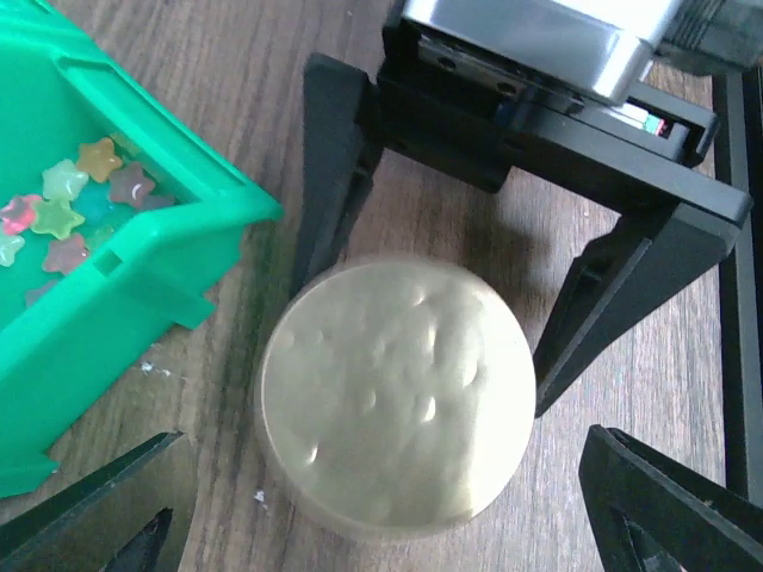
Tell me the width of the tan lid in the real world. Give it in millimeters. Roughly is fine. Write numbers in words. eighty-three millimetres
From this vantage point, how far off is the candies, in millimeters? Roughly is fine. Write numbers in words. two hundred twenty-one millimetres
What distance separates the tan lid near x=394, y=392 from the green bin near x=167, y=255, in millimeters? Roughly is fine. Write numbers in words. ninety-two millimetres
